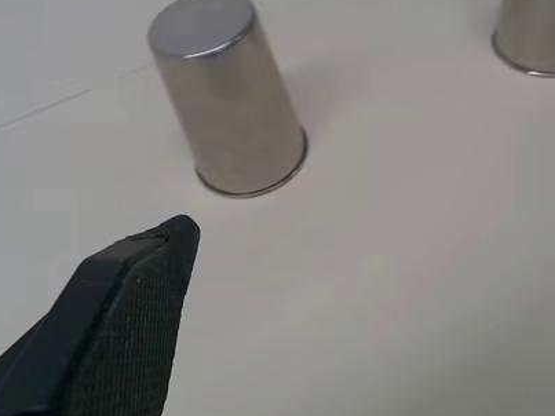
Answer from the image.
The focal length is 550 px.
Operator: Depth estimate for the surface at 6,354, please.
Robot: Around 0.067 m.
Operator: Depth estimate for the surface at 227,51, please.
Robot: Around 0.221 m.
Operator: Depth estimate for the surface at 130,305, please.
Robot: Around 0.075 m.
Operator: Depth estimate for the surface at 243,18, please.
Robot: Around 0.222 m.
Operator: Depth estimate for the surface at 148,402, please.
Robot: Around 0.080 m.
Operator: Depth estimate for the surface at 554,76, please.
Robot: Around 0.268 m.
